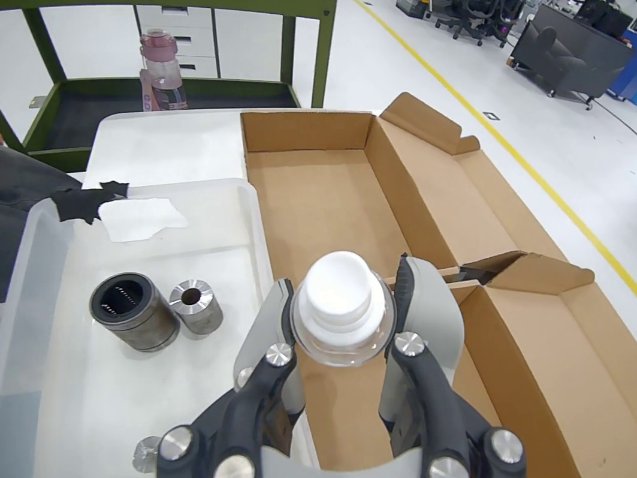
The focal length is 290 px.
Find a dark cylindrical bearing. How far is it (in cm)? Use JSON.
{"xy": [115, 302], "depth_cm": 25.7}
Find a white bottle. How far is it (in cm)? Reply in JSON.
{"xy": [344, 311], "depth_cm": 8.8}
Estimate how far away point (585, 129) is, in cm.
247.8
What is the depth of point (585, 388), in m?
0.309
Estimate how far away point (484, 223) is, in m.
0.447
